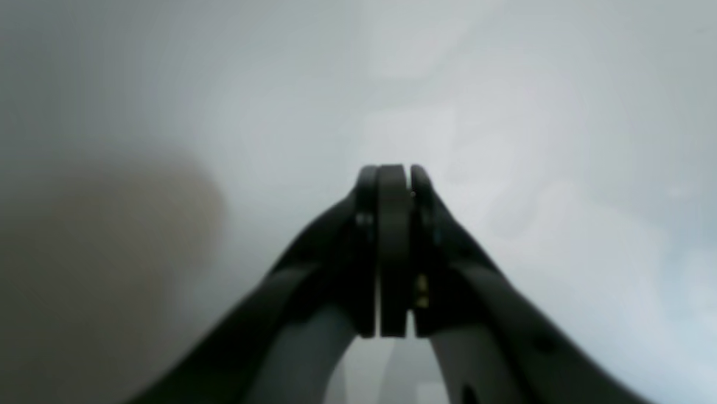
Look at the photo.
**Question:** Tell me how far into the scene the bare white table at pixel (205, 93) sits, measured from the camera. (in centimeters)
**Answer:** The bare white table at pixel (205, 93) sits about 19.7 cm away.

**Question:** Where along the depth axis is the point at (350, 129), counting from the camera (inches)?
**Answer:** About 7.4 in.

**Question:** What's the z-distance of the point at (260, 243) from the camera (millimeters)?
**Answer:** Maybe 179 mm.

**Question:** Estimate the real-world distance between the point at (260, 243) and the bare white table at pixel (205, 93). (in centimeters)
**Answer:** That's roughly 7.7 cm.

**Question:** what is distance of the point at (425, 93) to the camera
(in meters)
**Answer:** The point at (425, 93) sits about 0.191 m away.

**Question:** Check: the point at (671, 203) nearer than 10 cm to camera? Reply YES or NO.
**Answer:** NO.

